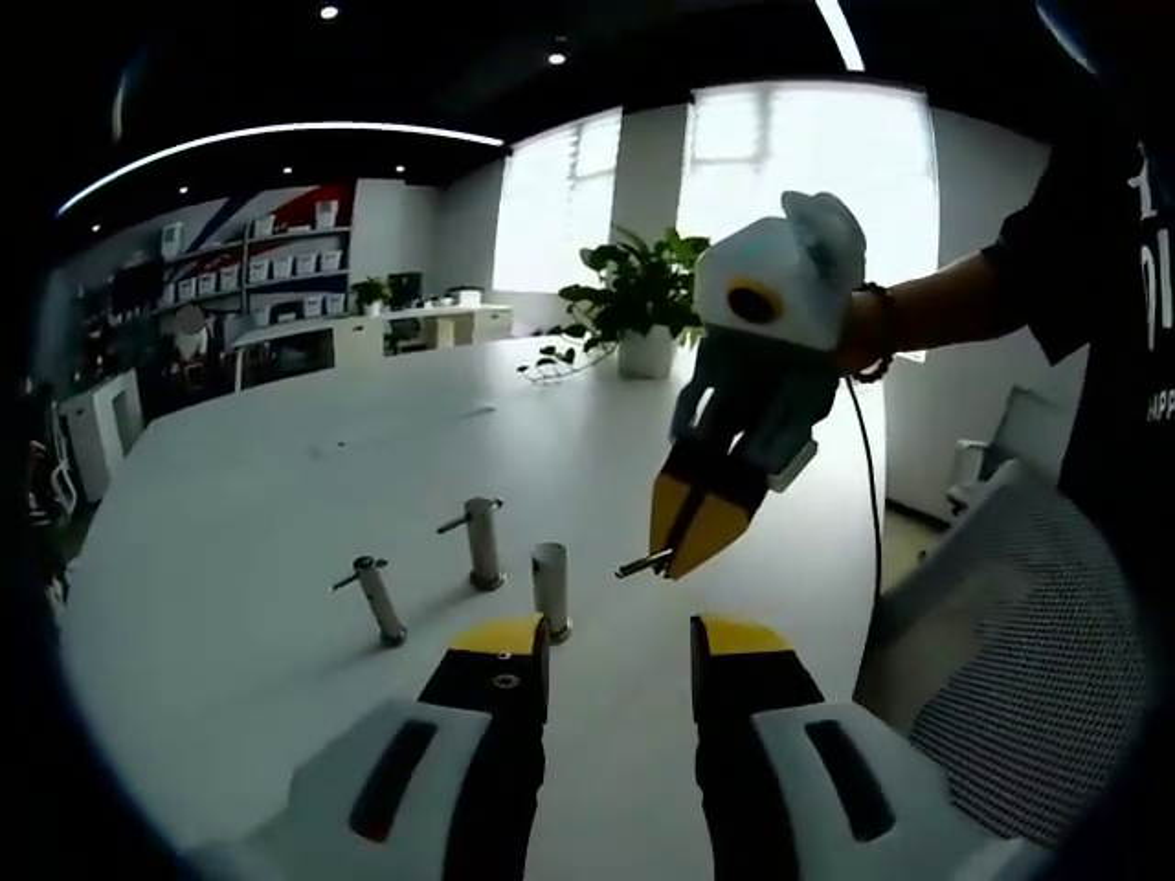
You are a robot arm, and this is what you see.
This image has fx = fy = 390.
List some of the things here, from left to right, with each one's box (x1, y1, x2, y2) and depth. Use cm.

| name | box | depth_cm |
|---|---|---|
| white storage box | [296, 253, 318, 275] | 326.6 |
| white storage box | [314, 200, 338, 229] | 319.9 |
| green potted plant | [351, 277, 389, 318] | 262.6 |
| metal cylinder | [352, 556, 406, 648] | 18.7 |
| metal cylinder | [464, 497, 505, 591] | 24.8 |
| metal cylinder | [531, 541, 571, 644] | 19.5 |
| green potted plant | [536, 226, 709, 378] | 79.7 |

